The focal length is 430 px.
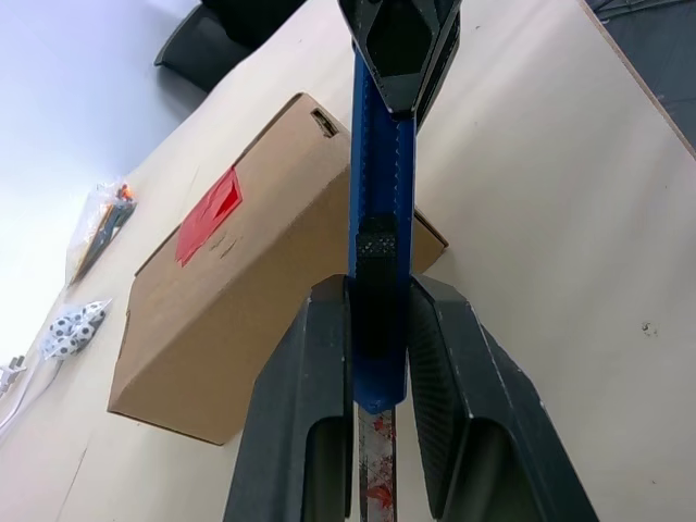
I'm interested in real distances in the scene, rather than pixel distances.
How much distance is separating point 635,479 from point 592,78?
167mm

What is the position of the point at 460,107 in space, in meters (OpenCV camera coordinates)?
(0.065, -0.089, 0.244)

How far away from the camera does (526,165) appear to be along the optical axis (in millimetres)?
185

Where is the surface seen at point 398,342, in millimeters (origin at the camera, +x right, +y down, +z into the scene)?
(11, 17, 90)

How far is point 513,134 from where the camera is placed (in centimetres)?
20.2

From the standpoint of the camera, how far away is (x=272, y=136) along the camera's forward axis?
22.0 cm

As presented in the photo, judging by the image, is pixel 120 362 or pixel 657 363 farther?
pixel 120 362

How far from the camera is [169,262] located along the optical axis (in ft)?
0.748

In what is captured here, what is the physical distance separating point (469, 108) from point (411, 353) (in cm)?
19.2

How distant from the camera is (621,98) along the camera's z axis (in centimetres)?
17.4

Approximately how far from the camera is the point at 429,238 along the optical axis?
17.3 cm

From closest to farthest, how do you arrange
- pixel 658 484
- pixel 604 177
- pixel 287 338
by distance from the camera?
pixel 287 338
pixel 658 484
pixel 604 177

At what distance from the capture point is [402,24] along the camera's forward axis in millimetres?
93

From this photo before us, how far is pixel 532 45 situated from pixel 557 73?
0.126 ft

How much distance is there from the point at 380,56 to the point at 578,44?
0.560ft

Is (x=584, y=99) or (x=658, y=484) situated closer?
(x=658, y=484)

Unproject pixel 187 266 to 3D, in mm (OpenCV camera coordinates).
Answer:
(-75, 2, 201)

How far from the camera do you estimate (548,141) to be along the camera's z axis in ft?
0.608

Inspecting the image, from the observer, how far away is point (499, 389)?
2.43 inches

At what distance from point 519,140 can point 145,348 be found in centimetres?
19.1

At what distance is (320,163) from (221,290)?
0.193ft

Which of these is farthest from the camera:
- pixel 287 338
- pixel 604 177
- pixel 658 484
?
pixel 604 177

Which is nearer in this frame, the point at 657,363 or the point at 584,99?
the point at 657,363
